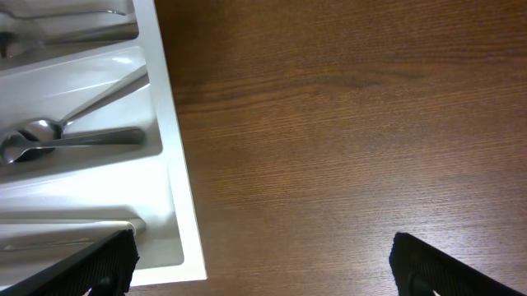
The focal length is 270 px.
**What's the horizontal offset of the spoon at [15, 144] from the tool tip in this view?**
Left by 27.6 cm

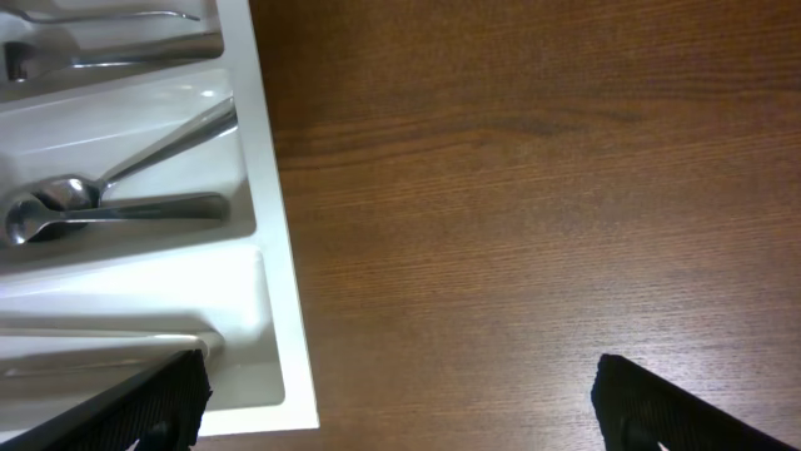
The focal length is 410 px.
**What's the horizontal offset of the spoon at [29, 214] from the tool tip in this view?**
Left by 27.4 cm

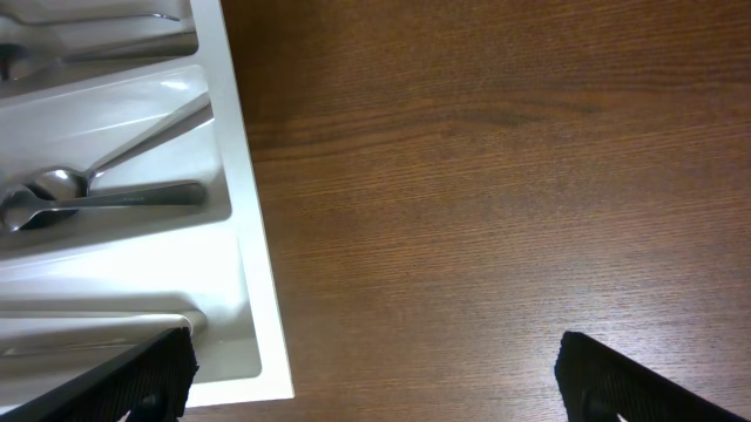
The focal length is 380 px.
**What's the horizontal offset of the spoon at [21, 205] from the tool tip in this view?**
Left by 27.5 cm

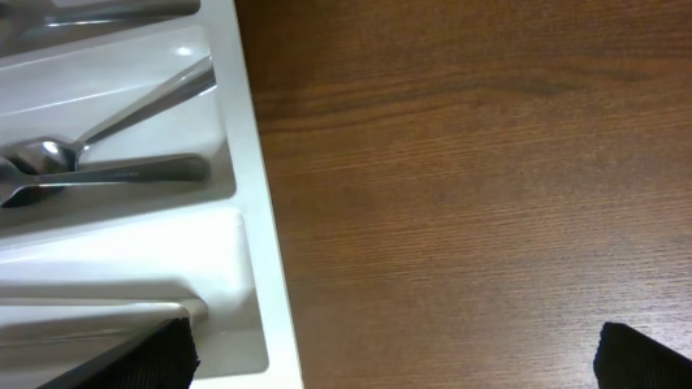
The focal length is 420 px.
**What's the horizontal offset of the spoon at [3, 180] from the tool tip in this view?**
Left by 27.5 cm

